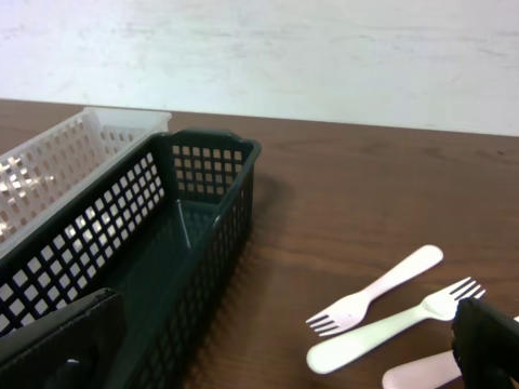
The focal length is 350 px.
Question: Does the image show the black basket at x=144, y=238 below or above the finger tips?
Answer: above

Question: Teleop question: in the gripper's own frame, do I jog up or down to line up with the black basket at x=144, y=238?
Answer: down

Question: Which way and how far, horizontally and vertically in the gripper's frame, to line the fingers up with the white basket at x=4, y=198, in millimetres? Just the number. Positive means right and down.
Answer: [-280, 76]

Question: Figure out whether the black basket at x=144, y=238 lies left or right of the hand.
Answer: left

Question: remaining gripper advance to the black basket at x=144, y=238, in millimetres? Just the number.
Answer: 238

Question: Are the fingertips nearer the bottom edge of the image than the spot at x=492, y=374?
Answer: no

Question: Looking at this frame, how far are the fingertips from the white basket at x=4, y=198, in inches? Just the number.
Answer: 15

